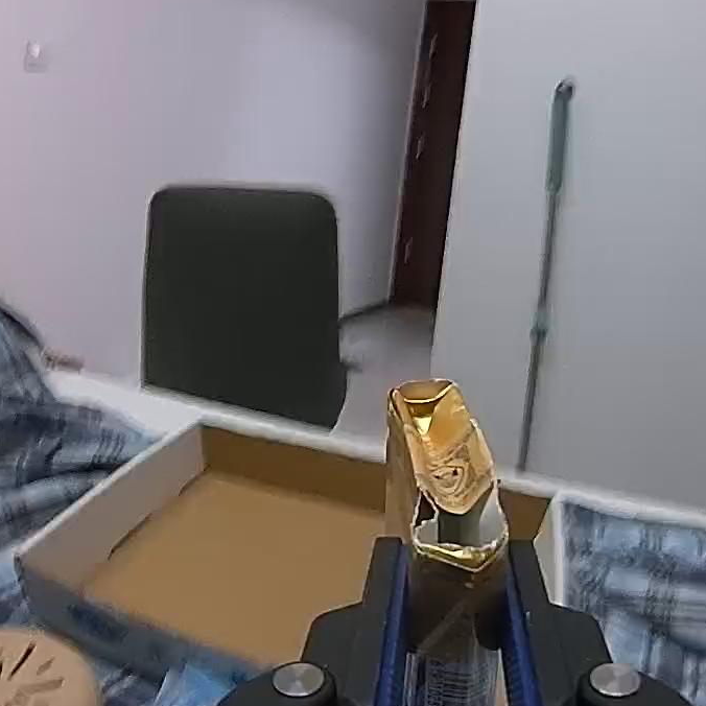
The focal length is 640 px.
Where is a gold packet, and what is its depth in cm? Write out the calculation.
Location: (443, 484)
Opposite edges: (407, 582), (505, 575)
Size in the image = √((505 − 407)² + (582 − 575)²) = 98 px
Actual size ≈ 1.6 cm
Depth = focal length × actual size / size in the image = 640 × 1.6 / 98 = 10.4 cm
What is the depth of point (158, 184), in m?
2.129
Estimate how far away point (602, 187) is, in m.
1.306
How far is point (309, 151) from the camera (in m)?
3.070
